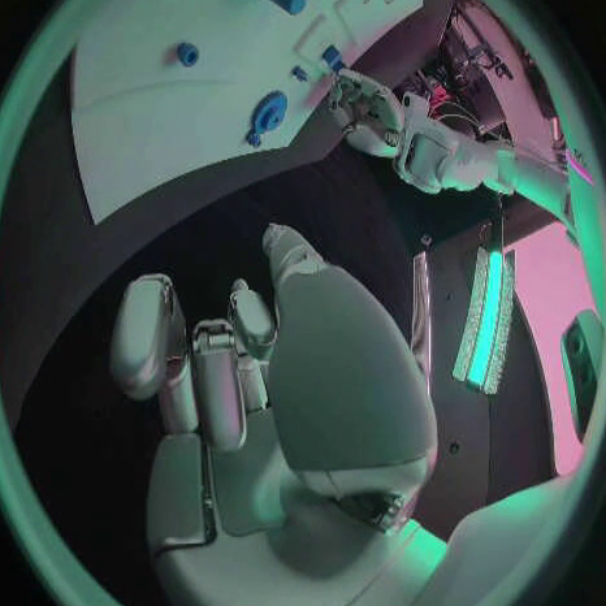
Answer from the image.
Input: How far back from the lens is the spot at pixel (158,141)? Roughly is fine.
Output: Around 11 cm.
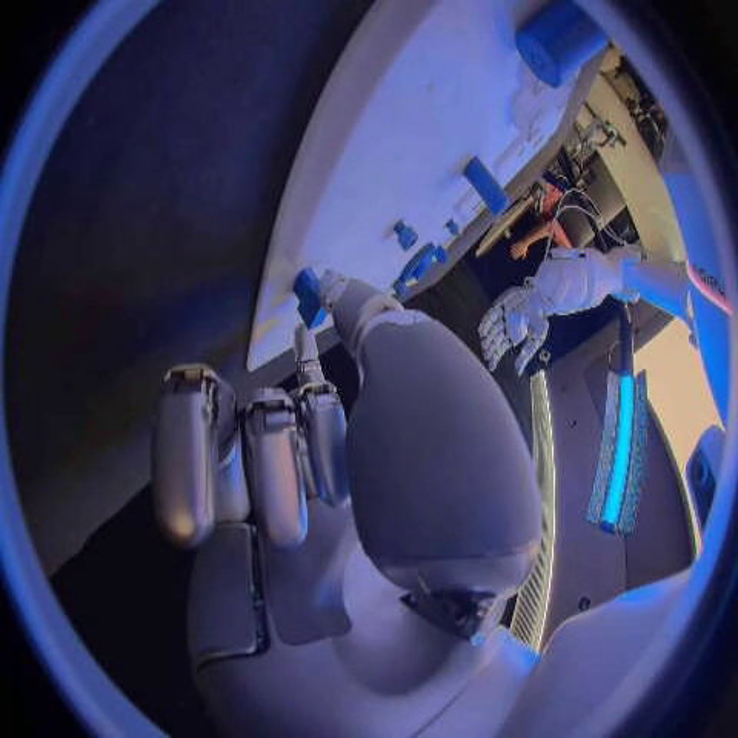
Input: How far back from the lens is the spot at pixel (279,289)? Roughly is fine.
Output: Around 11 cm.
